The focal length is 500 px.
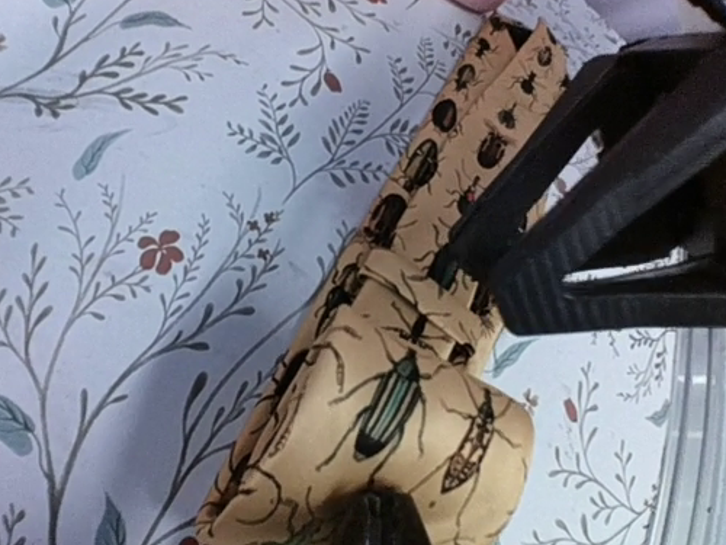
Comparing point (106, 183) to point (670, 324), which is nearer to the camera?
point (670, 324)

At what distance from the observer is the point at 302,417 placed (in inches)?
3.44

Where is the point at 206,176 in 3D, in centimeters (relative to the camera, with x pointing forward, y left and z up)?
(15.2, 5.0, 3.1)

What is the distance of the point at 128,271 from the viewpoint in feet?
0.428

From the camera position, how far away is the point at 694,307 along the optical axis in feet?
0.316

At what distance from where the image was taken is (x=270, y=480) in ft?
0.288

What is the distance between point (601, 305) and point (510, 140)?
139mm

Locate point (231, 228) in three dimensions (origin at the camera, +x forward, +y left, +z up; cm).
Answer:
(15.0, 4.1, 1.3)

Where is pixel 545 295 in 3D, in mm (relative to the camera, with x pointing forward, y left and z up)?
(100, -38, -5)

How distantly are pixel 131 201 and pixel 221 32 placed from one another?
0.084 meters

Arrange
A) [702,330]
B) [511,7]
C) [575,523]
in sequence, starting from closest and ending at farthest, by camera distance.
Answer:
[575,523]
[702,330]
[511,7]

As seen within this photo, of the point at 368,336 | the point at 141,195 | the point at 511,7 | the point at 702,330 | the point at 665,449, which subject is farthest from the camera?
the point at 511,7

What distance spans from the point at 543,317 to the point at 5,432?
134mm

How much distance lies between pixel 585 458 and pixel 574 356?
0.045 meters

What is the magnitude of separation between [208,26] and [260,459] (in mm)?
163

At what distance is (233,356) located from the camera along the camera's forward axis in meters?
0.137

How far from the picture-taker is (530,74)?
0.801 feet

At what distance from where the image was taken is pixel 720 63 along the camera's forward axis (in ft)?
0.259

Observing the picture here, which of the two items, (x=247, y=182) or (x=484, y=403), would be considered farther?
(x=247, y=182)

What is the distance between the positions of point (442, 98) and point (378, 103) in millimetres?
33

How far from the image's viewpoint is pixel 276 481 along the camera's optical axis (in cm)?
8.8

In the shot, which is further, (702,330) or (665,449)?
(702,330)

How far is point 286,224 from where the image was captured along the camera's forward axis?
0.160 meters
